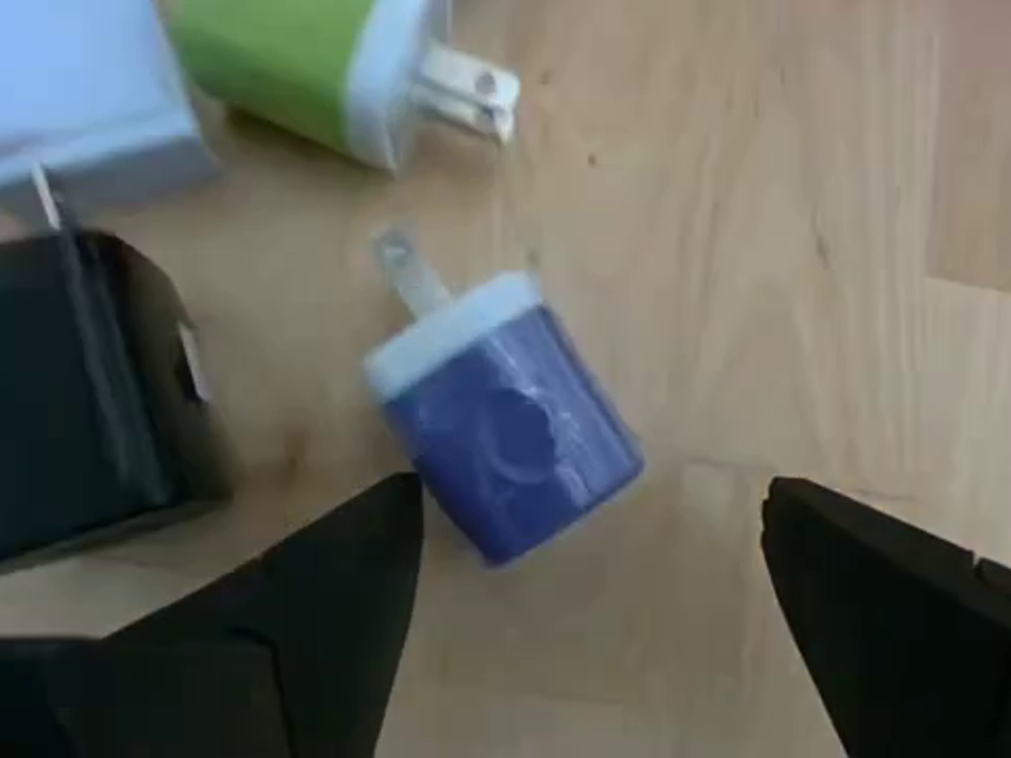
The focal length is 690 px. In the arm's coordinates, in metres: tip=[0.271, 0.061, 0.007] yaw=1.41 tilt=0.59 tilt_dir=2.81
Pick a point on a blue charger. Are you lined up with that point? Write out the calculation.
Blue charger: pixel (504, 441)
Spot straight below the gripper: (588, 499)
Gap right in the picture ≈ -0.015 m
Gap up in the picture ≈ 0.007 m
Picture right, in the arm's axes = (cos(yaw), sin(yaw)) = (cos(1.41), sin(1.41)) = (0.160, 0.987)
Picture up, in the arm's axes = (-sin(yaw), cos(yaw)) = (-0.987, 0.160)
Move = gap right × picture right + gap up × picture up = -0.015 × (0.160, 0.987) + 0.007 × (-0.987, 0.160) = (-0.009, -0.014) m
Goal = tip + move = (0.271, 0.061) + (-0.009, -0.014) = (0.262, 0.047) m
Distance to move = √((-0.009)² + (-0.014)²) = 0.017 m
Lined up (within 0.02 m)? 0.017 < 0.02, so yes
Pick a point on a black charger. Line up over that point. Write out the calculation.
Black charger: pixel (32, 401)
Spot straight below the gripper: (588, 499)
Gap right in the picture ≈ -0.073 m
Gap up in the picture ≈ 0.009 m
Picture right, in the arm's axes = (cos(yaw), sin(yaw)) = (cos(1.41), sin(1.41)) = (0.160, 0.987)
Picture up, in the arm's axes = (-sin(yaw), cos(yaw)) = (-0.987, 0.160)
Move = gap right × picture right + gap up × picture up = -0.073 × (0.160, 0.987) + 0.009 × (-0.987, 0.160) = (-0.021, -0.071) m
Goal = tip + move = (0.271, 0.061) + (-0.021, -0.071) = (0.250, -0.010) m
Distance to move = √((-0.021)² + (-0.071)²) = 0.074 m
Lined up before the move (within 0.02 m)? 0.074 ≥ 0.02, so no
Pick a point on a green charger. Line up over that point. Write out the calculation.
Green charger: pixel (321, 70)
Spot straight below the gripper: (588, 499)
Gap right in the picture ≈ -0.042 m
Gap up in the picture ≈ 0.061 m
Picture right, in the arm's axes = (cos(yaw), sin(yaw)) = (cos(1.41), sin(1.41)) = (0.160, 0.987)
Picture up, in the arm's axes = (-sin(yaw), cos(yaw)) = (-0.987, 0.160)
Move = gap right × picture right + gap up × picture up = -0.042 × (0.160, 0.987) + 0.061 × (-0.987, 0.160) = (-0.067, -0.032) m
Goal = tip + move = (0.271, 0.061) + (-0.067, -0.032) = (0.204, 0.029) m
Distance to move = √((-0.067)² + (-0.032)²) = 0.074 m
Lined up before the move (within 0.02 m)? 0.074 ≥ 0.02, so no
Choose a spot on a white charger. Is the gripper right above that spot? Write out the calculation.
White charger: pixel (47, 87)
Spot straight below the gripper: (588, 499)
Gap right in the picture ≈ -0.085 m
Gap up in the picture ≈ 0.060 m
Picture right, in the arm's axes = (cos(yaw), sin(yaw)) = (cos(1.41), sin(1.41)) = (0.160, 0.987)
Picture up, in the arm's axes = (-sin(yaw), cos(yaw)) = (-0.987, 0.160)
Move = gap right × picture right + gap up × picture up = -0.085 × (0.160, 0.987) + 0.060 × (-0.987, 0.160) = (-0.073, -0.074) m
Goal = tip + move = (0.271, 0.061) + (-0.073, -0.074) = (0.198, -0.013) m
Distance to move = √((-0.073)² + (-0.074)²) = 0.104 m
Lined up (within 0.02 m)? 0.104 ≥ 0.02, so no
